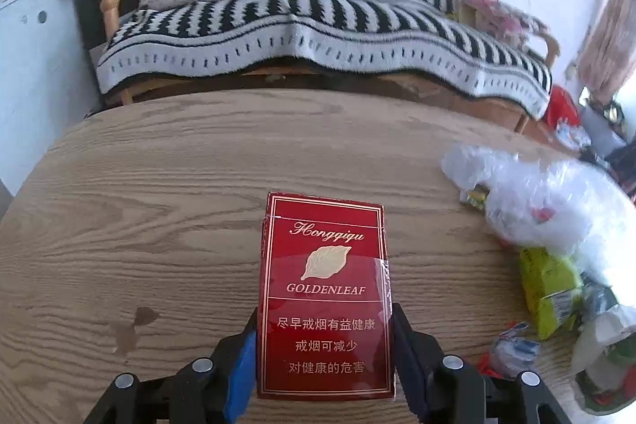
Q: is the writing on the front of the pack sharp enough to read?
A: yes, it's readable
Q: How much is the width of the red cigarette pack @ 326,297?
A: 5.8cm
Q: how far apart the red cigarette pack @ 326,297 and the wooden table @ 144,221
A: 17.5cm
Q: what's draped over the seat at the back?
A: a black and white patterned cloth
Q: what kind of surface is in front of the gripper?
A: a wood-grain tabletop
